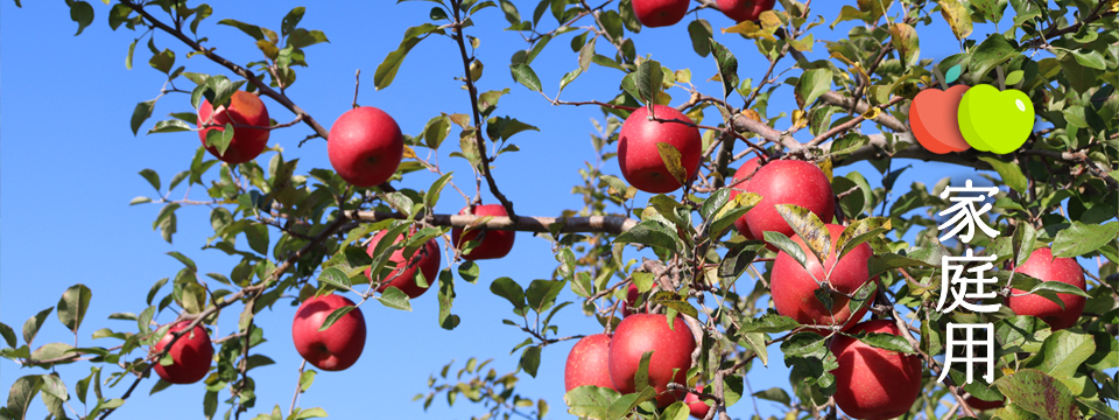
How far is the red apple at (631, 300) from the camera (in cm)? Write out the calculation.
Endpoints: (632, 283), (625, 316)
Real size ~ 12.1 cm
Apparent size = sqrt((632 - 625)**2 + (316 - 283)**2) = 34 px
Focal length ~ 720 px
Depth = focal length * real size / apparent size = 720 * 12.1 / 34 = 256.2 cm
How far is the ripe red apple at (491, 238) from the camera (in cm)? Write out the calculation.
Endpoints: (452, 232), (515, 232)
Real size ~ 24.7 cm
Apparent size = 515 - 452 = 63 px
Depth = focal length * real size / apparent size = 720 * 24.7 / 63 = 282.3 cm
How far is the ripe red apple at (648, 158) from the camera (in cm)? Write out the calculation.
Endpoints: (658, 104), (658, 193)
Real size ~ 24.7 cm
Apparent size = 193 - 104 = 89 px
Depth = focal length * real size / apparent size = 720 * 24.7 / 89 = 199.8 cm
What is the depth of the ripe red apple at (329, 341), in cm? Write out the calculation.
Endpoints: (329, 294), (329, 371)
Real size ~ 28.5 cm
Apparent size = 371 - 294 = 77 px
Depth = focal length * real size / apparent size = 720 * 28.5 / 77 = 266.5 cm
